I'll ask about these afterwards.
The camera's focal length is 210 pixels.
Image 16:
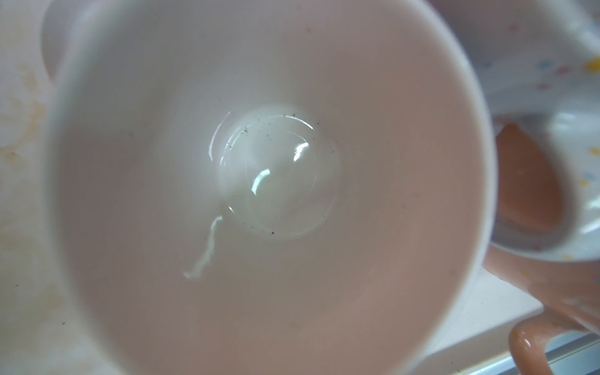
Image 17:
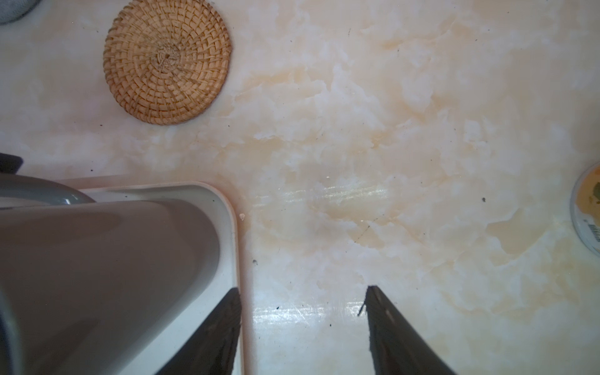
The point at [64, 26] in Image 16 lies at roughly 10.4 centimeters from the camera.
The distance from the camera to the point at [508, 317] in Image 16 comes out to 15.1 centimeters.
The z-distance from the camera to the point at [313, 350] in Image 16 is 6.4 centimeters.
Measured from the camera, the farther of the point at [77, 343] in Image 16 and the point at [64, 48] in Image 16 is the point at [77, 343] in Image 16.
